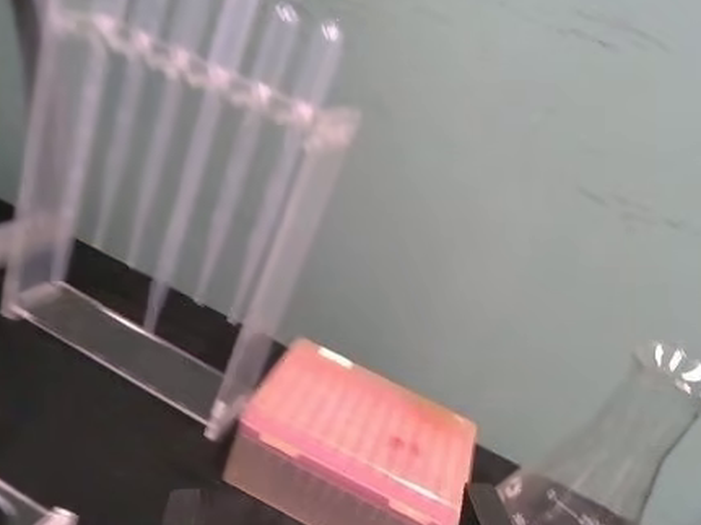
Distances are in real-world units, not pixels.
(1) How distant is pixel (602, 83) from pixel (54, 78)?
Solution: 50.9 cm
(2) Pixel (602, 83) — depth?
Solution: 64.3 cm
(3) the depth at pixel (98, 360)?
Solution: 36.7 cm
